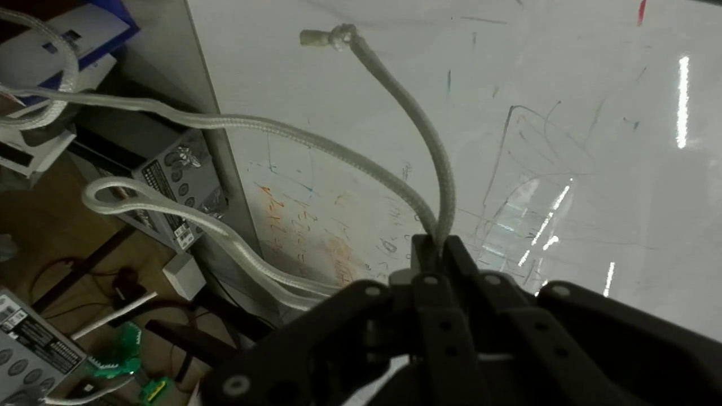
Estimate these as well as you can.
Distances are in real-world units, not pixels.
Measure how far the spot at (34, 362) and the spot at (302, 370) are from each other.
=> ~28.2 inches
Is the spot at (302, 370) nearer the camera than the spot at (34, 362) is?
=> Yes
Along the viewing direction, how far away is the spot at (67, 142)?
=> The depth is 25.7 inches.
